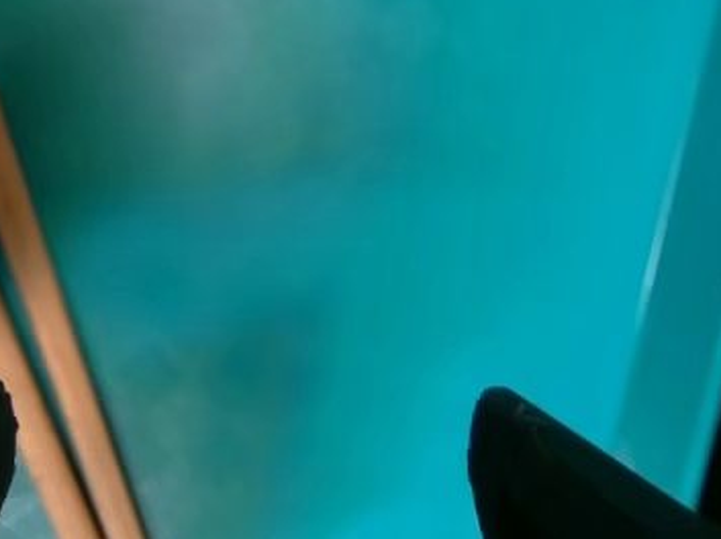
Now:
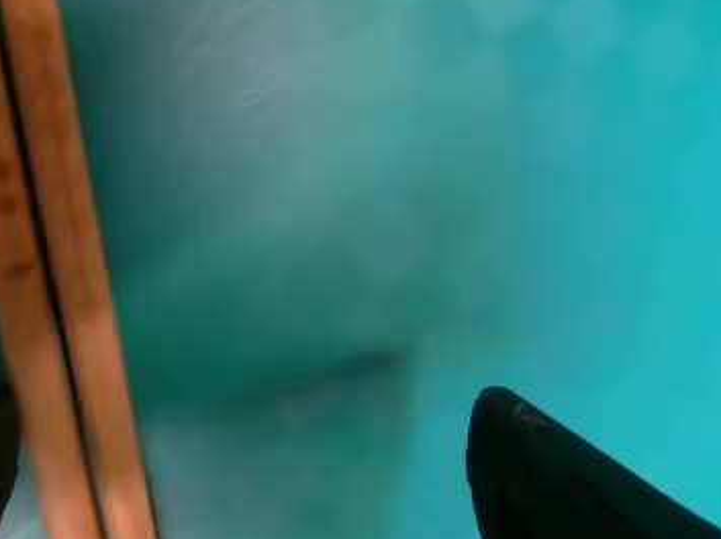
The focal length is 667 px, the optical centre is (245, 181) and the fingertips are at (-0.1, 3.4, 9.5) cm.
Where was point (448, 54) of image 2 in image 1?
out of view
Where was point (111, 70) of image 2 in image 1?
[19, 13]
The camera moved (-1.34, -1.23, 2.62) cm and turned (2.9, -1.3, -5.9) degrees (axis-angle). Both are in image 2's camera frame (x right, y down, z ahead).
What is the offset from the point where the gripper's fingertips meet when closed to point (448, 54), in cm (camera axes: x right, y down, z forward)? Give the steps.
Match in image 1: out of view, so can't triangulate
Estimated depth: about 10.9 cm
Right of the camera = (x - centre x) * depth / focal length = (448 - 245) * 10.9 / 667 = 3.3 cm
Down from the camera = (y - centre y) * depth / focal length = (54 - 181) * 10.9 / 667 = -2.1 cm
From the fingertips = (right, down, depth) - fingertips = (3.3, -2.1, 10.9) - (-0.1, 3.4, 9.5) = (3.4, -5.5, 1.4) cm
Would the fingertips close on that exact spot? no
